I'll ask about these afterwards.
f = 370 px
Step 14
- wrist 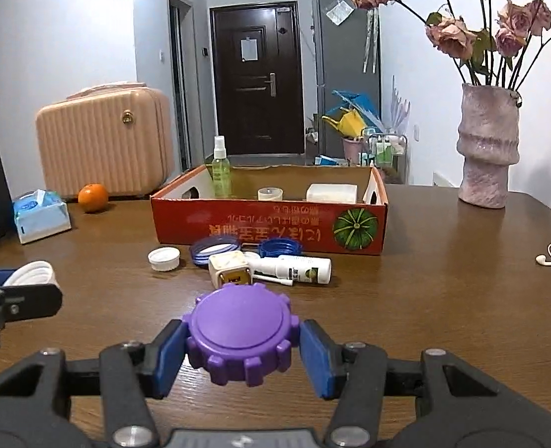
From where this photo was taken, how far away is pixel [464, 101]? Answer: 2.1 feet
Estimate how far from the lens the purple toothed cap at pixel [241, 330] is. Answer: 0.4 feet
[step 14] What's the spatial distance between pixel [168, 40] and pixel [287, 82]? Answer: 6.0 feet
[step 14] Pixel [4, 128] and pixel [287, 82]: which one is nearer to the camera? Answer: pixel [4, 128]
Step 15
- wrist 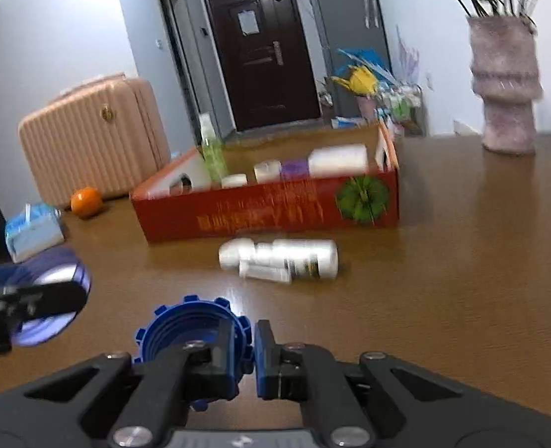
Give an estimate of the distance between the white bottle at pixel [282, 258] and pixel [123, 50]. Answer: 9.4 feet
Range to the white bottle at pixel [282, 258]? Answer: 1.1 feet
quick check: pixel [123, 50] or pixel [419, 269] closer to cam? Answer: pixel [419, 269]
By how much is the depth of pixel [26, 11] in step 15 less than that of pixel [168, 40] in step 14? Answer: 2.9 feet
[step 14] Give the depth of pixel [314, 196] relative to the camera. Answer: 2.0 feet
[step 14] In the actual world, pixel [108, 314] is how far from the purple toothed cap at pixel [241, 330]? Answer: 0.9 feet
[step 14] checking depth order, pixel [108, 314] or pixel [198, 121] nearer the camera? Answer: pixel [108, 314]
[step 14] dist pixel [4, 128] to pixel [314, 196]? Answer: 12.1 feet
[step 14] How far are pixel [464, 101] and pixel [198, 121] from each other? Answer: 13.1 feet
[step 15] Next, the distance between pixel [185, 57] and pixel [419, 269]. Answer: 13.3 feet
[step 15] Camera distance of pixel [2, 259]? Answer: 1.8 feet
